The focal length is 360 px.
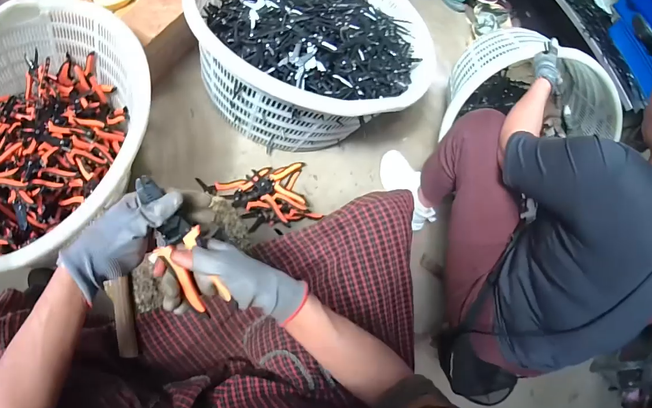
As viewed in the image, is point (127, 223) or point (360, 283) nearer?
point (127, 223)

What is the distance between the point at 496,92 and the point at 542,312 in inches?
34.10

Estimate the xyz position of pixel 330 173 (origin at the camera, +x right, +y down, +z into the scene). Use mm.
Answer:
(13, -85, 1010)

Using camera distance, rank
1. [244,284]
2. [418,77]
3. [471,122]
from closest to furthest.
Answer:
[244,284] → [471,122] → [418,77]

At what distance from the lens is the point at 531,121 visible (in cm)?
60.1

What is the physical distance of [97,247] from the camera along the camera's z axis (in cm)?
27.6

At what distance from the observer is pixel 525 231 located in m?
0.61

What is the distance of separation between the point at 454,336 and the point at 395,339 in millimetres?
225

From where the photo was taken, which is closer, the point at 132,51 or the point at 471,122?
the point at 132,51

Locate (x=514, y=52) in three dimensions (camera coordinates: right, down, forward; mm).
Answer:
(520, -386, 795)

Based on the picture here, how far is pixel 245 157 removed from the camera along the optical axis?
922 millimetres

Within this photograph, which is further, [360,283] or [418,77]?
[418,77]

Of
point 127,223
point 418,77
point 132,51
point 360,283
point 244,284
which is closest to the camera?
point 127,223

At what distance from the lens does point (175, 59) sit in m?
0.93

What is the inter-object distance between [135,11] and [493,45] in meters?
0.99

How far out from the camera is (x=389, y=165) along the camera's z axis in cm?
106.5

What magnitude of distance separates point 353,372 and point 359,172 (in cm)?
74.0

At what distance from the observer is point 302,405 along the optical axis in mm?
417

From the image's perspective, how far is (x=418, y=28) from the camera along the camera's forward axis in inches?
36.41

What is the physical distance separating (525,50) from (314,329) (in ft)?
2.81

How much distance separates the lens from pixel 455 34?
5.089 feet

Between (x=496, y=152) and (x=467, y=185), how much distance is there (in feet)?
0.29

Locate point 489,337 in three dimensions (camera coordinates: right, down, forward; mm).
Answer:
(341, 265, 632)
